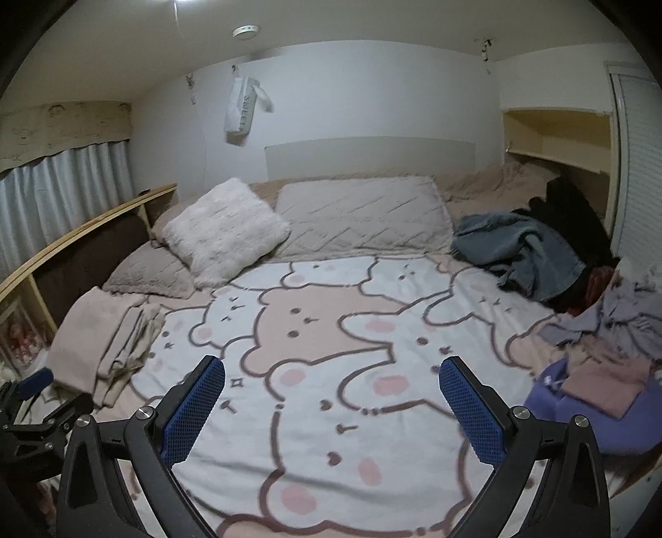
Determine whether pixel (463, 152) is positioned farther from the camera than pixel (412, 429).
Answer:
Yes
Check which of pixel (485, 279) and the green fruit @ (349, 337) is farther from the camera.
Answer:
No green fruit visible
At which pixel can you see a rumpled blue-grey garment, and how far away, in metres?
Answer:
(521, 253), 0.55 meters
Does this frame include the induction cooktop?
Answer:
No
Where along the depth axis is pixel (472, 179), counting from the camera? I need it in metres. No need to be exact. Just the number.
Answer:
1.15
